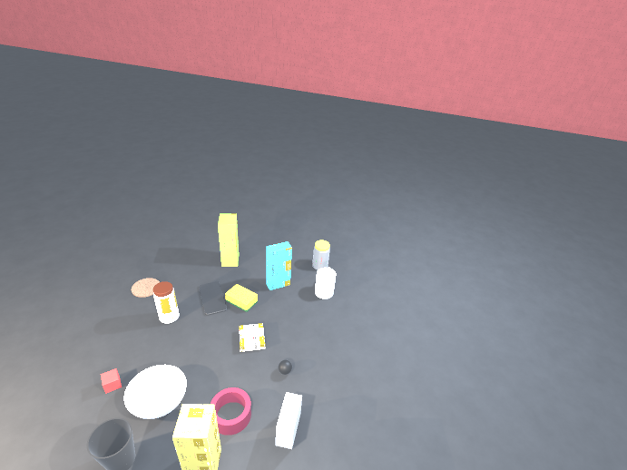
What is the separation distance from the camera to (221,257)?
56.92 inches

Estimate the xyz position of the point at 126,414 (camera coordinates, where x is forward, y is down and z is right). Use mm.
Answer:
(973, 468, -484)

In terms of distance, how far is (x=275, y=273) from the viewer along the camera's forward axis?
53.00 inches

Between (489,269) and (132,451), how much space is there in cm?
142.3

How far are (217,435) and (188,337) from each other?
40.3 cm

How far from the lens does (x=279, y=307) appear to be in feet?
4.324

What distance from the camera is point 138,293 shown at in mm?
1321

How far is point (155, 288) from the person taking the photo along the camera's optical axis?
1.164m

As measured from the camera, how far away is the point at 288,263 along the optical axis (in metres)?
1.347

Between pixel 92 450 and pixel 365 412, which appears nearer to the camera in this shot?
pixel 92 450

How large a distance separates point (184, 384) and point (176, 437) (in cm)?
28.3

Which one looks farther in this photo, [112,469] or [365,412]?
[365,412]

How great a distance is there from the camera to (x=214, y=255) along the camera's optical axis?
1.528m

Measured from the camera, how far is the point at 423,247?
1680mm

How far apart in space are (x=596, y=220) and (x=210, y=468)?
87.64 inches

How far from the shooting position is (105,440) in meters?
0.864

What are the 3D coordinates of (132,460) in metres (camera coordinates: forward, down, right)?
(0.871, 0.528, -0.420)

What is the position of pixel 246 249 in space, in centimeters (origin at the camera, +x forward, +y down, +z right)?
(157.2, 6.6, -28.0)

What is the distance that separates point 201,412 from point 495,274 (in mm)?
1287

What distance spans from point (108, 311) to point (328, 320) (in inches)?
28.82
